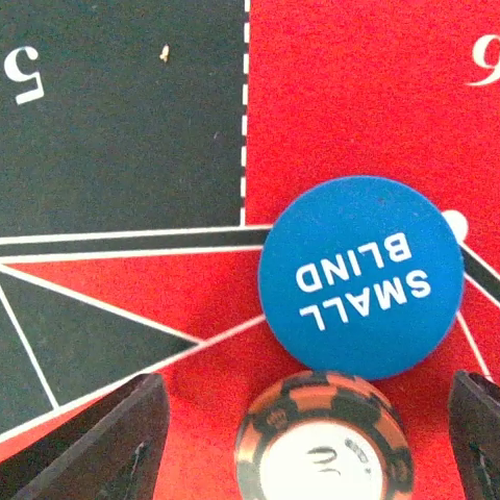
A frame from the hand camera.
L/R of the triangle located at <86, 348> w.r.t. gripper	left
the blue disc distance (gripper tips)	3cm
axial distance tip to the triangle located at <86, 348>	1cm
